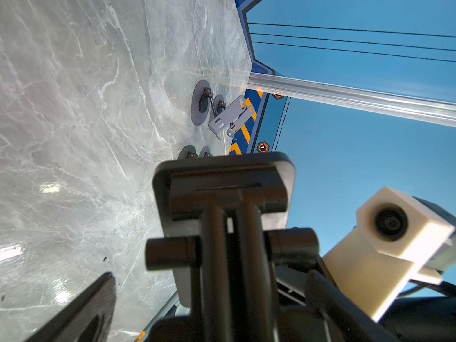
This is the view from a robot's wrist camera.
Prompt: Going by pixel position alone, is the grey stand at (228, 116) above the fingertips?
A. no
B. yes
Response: B

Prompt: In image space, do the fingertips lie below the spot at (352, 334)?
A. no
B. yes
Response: A

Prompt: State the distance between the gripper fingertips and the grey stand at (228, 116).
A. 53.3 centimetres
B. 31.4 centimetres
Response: B

